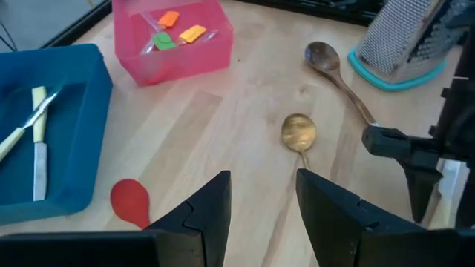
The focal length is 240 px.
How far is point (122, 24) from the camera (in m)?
0.449
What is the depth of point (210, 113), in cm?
37.1
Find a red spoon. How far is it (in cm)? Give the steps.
Location: (129, 195)
Edges: (128, 178), (131, 221)
Size in pixels = sqrt((131 - 128)^2 + (221 - 178)^2) = 43 px
True size: about 5.6 cm
Depth = focal length * true size / size in pixels = 240 * 5.6 / 43 = 31.3 cm
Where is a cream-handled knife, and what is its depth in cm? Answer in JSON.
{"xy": [38, 92], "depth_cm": 38.6}
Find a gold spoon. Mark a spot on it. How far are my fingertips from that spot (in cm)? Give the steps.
Where the fingertips would meet: at (261, 178), depth: about 11.0 cm
Gold spoon: at (299, 129), depth: about 32.4 cm
Ahead = object depth - fingertip depth = 32.4 - 11.0 = 21.4 cm
Right of the fingertips: about 7.1 cm
Down from the fingertips: about -2.8 cm
Straight-line distance = sqrt(ahead^2 + right^2 + down^2) = sqrt(21.4^2 + 7.1^2 + (-2.8)^2) = 22.7 cm
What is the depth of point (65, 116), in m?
0.372
